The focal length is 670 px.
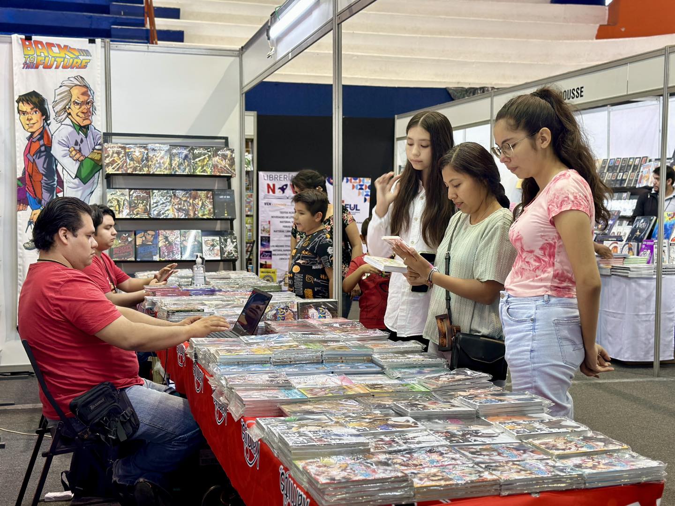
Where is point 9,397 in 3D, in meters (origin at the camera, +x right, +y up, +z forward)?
(-2.55, -1.12, 5.18)

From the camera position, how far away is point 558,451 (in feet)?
4.72

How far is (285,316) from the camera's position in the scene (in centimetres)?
329

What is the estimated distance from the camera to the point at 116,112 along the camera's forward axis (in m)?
6.09

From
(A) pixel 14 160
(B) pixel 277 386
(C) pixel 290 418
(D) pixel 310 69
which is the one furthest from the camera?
(D) pixel 310 69

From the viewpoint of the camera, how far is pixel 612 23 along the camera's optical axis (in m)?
12.9

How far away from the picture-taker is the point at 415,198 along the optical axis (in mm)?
2895

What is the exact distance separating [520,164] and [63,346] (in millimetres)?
1852

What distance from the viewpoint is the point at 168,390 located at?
3.20 metres

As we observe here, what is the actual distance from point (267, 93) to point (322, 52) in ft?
7.95

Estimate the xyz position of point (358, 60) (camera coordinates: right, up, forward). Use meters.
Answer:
(0.37, 3.38, 11.70)

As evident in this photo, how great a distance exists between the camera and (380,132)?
1003cm

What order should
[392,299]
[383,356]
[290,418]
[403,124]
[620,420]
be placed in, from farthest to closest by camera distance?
[403,124], [620,420], [392,299], [383,356], [290,418]

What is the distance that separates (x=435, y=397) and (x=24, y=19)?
8.59m

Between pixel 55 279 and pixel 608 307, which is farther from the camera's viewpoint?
pixel 608 307

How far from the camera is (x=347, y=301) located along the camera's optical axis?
423 centimetres

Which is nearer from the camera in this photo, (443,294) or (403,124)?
(443,294)

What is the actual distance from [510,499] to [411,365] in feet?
3.04

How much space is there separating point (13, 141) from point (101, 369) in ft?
13.1

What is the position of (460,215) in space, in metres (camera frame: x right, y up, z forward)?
(0.48, 0.14, 2.59)

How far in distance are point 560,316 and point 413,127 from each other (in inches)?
45.3

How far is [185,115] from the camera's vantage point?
247 inches

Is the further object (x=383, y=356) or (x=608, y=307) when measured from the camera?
(x=608, y=307)
